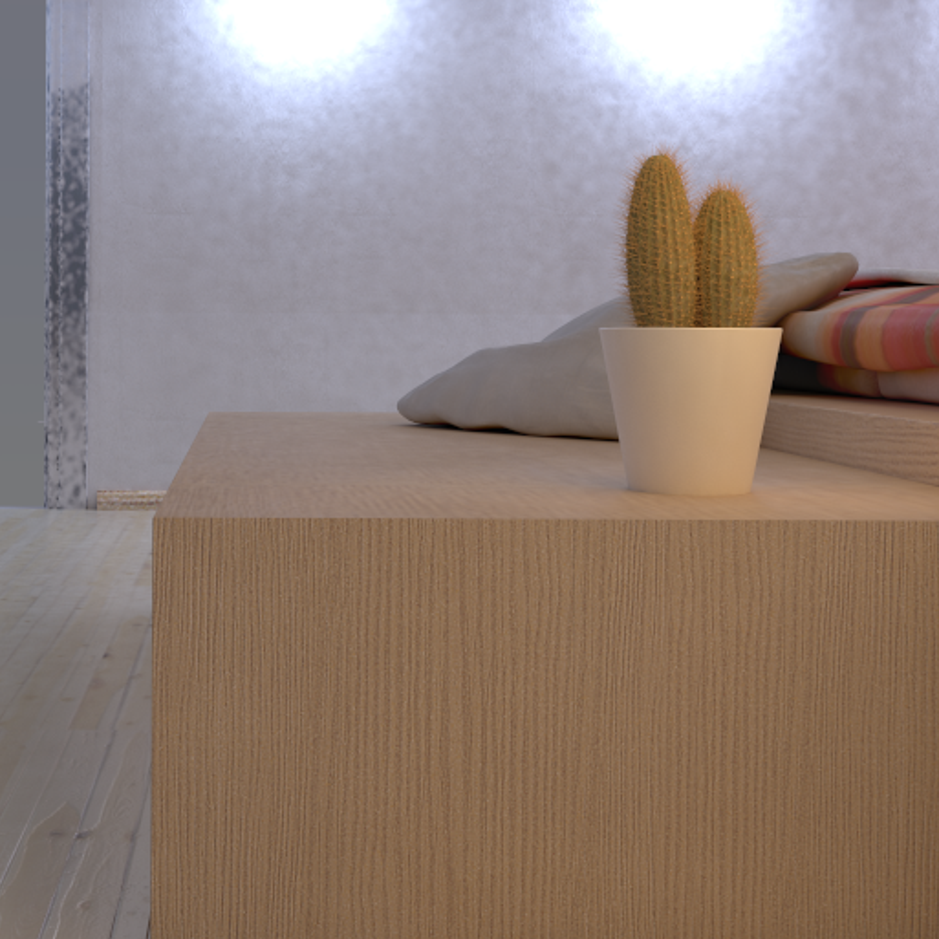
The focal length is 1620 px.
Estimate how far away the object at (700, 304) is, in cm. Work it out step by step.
Edge pixels: (720, 184), (660, 493)
True size ≈ 25.6 cm
Size in pixels = sqrt((720 - 660)^2 + (493 - 184)^2) = 315 px
Distance from the camera = focal length * true size / size in pixels = 1620 * 25.6 / 315 = 131.7 cm
